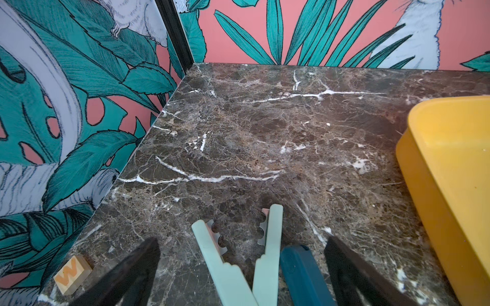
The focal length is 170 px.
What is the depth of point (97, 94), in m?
0.306
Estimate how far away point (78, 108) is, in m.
0.282
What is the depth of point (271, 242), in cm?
20.4
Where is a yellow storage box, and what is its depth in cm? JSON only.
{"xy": [443, 147], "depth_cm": 25.0}
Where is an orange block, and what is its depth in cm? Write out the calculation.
Position in the image: (70, 276)
Endpoints: (63, 266), (81, 283)
Size in the image = sqrt((81 - 63)^2 + (283 - 266)^2) = 25 px
Physical size ≈ 3.3 cm
Distance = focal length * physical size / size in the image = 170 * 3.3 / 25 = 22.4 cm
